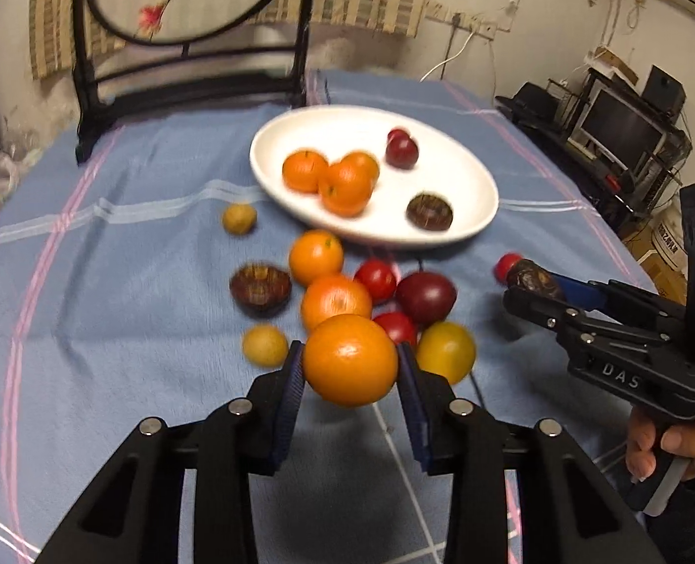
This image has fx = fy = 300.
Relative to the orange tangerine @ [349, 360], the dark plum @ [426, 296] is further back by 0.085 m.
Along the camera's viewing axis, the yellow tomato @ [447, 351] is 0.166 m out.
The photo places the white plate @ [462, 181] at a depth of 0.321 m.
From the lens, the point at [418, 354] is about 0.176 m away.
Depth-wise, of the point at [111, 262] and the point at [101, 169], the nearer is the point at [111, 262].
